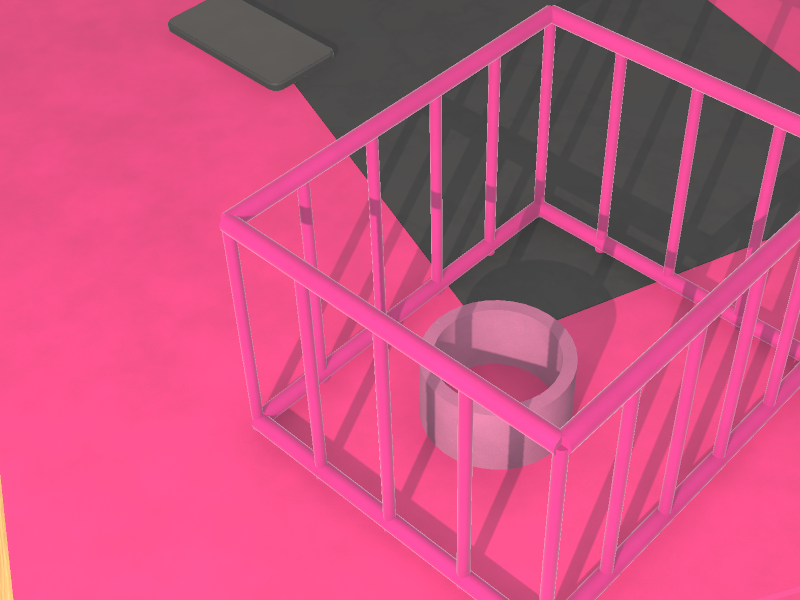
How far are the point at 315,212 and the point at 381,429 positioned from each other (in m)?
0.299

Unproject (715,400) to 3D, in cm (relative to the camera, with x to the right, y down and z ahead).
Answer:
(19.3, 6.2, 79.4)

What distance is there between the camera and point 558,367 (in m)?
0.776

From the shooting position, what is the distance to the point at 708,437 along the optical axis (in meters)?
0.773

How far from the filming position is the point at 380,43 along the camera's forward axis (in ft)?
3.555

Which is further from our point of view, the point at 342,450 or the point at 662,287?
the point at 662,287

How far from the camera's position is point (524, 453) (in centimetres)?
75.2

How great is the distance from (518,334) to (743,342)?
159mm

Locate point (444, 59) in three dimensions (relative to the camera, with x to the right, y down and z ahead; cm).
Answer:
(3.6, -19.7, 106.4)

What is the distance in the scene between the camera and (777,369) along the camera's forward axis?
2.460ft

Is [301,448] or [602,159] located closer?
[301,448]

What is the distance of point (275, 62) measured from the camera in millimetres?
1053

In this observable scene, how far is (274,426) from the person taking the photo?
771 millimetres

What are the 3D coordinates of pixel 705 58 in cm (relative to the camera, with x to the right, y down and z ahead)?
(24.8, -19.6, 105.5)

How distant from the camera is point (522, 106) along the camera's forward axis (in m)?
1.015

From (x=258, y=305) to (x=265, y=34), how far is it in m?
0.314

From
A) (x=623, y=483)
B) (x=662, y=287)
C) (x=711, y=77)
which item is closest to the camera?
(x=623, y=483)

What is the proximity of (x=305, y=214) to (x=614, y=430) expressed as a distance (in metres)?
0.229

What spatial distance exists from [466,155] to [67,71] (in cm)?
34.6

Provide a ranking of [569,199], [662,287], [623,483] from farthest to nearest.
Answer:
[569,199] > [662,287] > [623,483]

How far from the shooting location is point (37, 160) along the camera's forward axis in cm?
98.3

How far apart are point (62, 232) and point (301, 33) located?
0.933 ft
